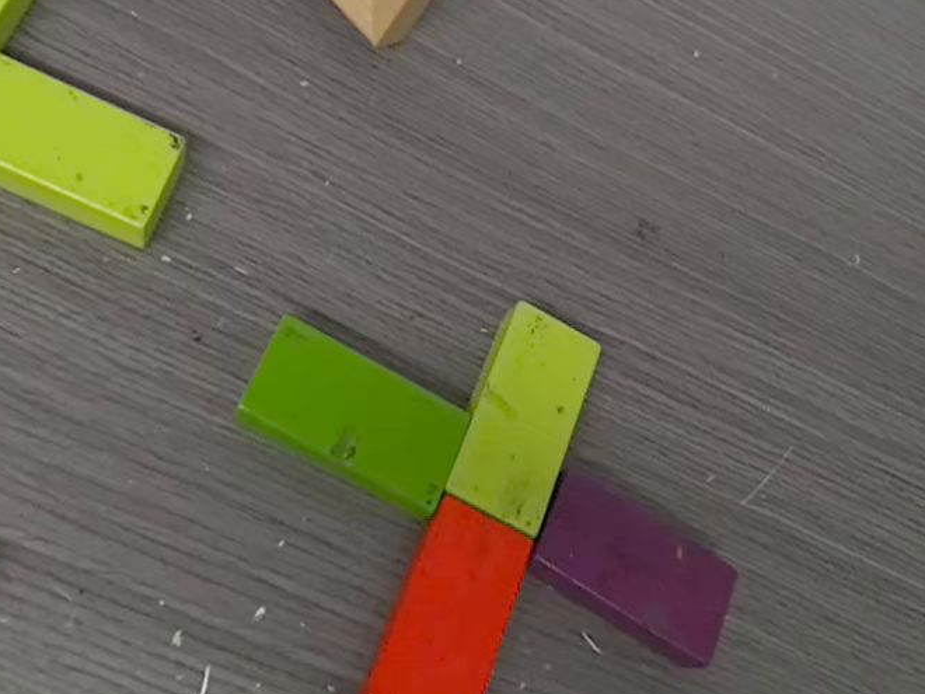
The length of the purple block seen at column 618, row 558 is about 2.3 in.
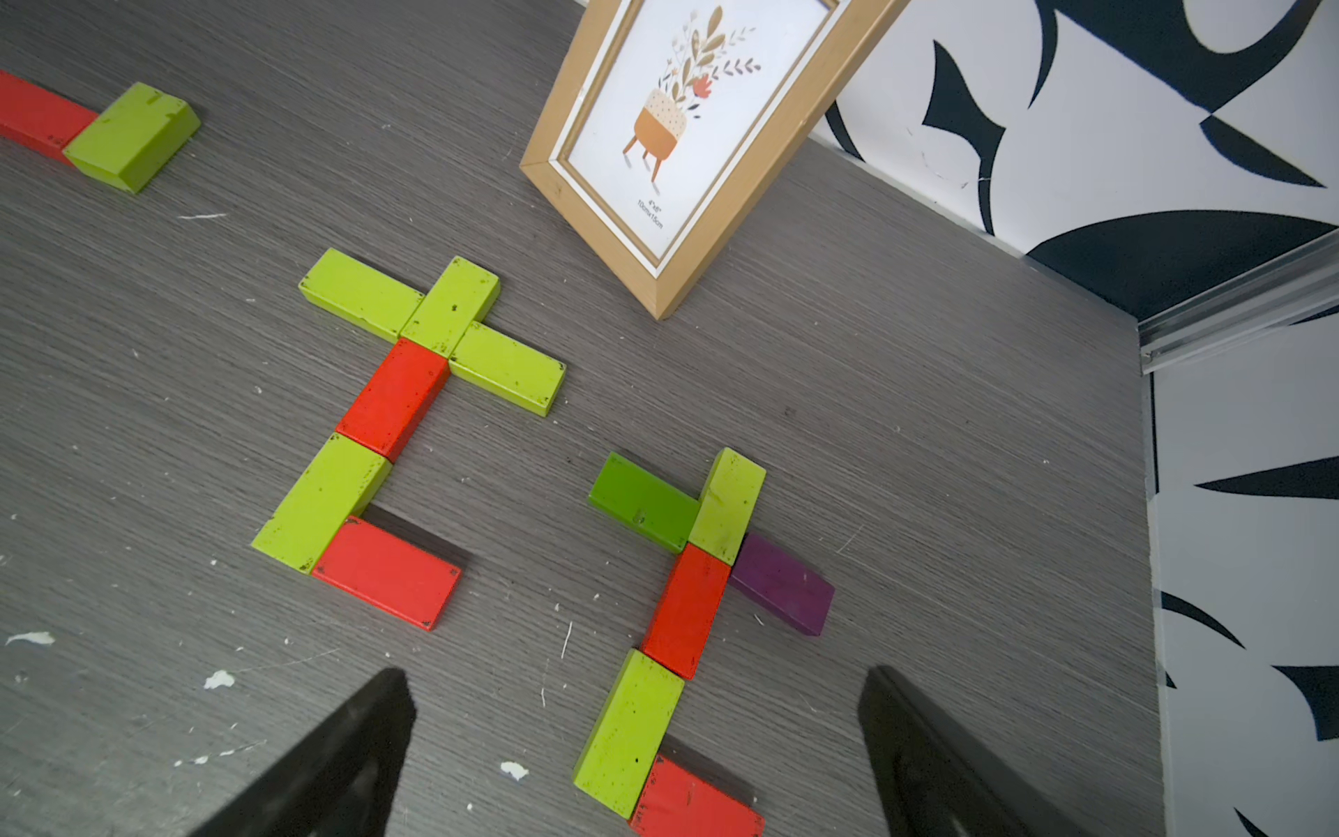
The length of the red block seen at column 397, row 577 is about 2.4 in.
